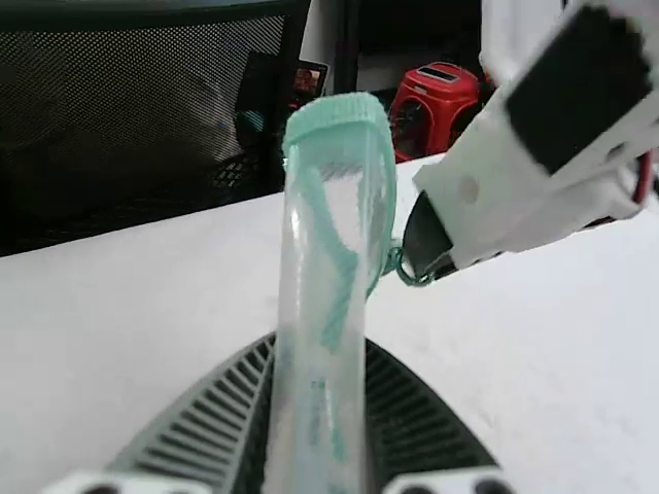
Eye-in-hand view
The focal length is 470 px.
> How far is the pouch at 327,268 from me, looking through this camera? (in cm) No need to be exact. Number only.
14
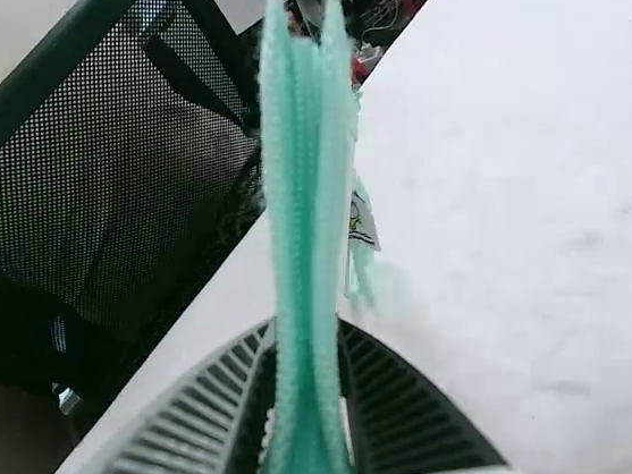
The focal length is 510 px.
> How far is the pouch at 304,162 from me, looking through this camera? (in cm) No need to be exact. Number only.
13
